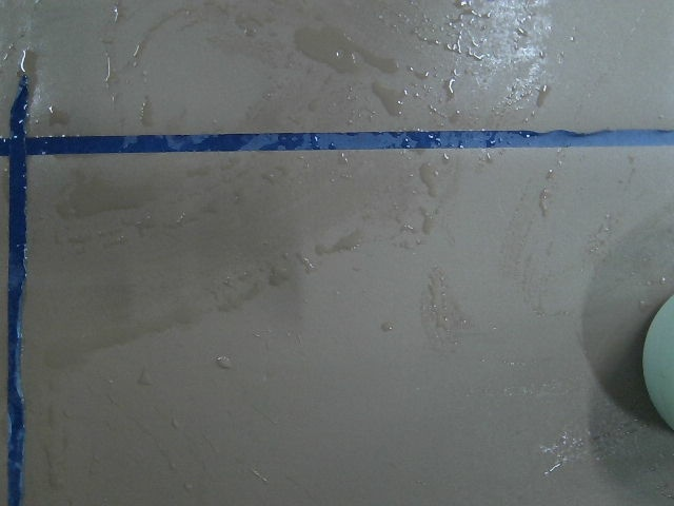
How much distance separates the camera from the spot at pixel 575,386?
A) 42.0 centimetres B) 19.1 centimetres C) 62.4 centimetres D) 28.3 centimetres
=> D
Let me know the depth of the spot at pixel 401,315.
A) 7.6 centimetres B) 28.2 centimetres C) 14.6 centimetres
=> B
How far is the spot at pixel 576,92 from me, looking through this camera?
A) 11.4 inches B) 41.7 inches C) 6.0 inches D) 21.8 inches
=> A
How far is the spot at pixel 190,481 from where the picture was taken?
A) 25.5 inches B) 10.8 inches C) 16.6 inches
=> B
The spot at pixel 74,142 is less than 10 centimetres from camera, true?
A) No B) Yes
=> A
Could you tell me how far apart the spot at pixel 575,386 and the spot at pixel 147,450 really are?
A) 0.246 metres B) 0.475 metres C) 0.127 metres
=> A
